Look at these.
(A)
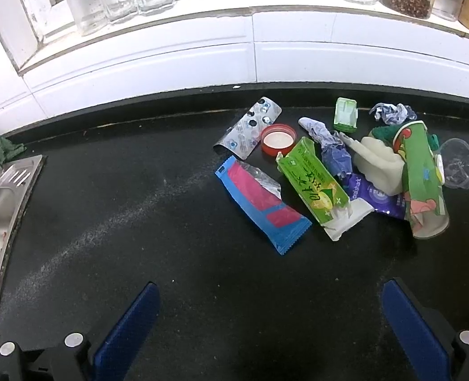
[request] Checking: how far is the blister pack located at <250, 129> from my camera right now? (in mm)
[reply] 387 millimeters
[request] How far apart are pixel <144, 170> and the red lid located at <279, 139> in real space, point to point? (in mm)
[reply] 201 millimeters
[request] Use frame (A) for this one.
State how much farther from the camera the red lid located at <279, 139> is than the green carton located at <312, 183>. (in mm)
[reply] 72 millimeters
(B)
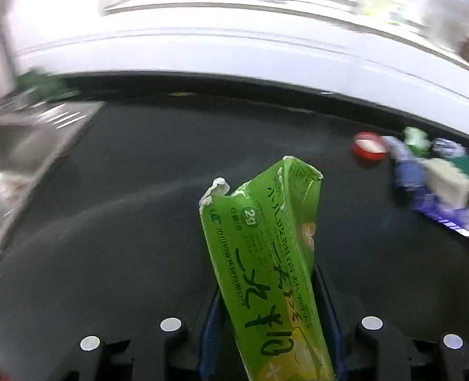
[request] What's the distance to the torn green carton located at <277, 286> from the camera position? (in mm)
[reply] 92 millimeters
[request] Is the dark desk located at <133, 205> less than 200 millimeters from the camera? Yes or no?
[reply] no
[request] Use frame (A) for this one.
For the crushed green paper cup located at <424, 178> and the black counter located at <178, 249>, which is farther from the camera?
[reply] the black counter
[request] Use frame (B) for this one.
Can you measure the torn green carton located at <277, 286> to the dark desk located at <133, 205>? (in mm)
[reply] 263 millimeters
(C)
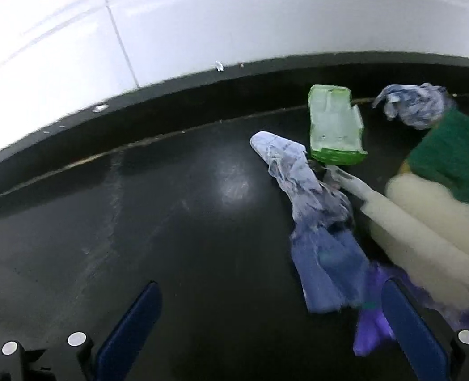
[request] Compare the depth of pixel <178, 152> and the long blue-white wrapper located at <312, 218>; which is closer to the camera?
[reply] the long blue-white wrapper located at <312, 218>
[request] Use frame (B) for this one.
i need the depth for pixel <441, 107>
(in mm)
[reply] 376 millimeters
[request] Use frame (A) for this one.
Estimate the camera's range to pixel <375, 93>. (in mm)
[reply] 384 millimeters
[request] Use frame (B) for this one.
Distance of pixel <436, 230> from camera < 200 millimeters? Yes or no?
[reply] no
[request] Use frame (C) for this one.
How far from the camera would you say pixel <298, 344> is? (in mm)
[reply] 127 millimeters
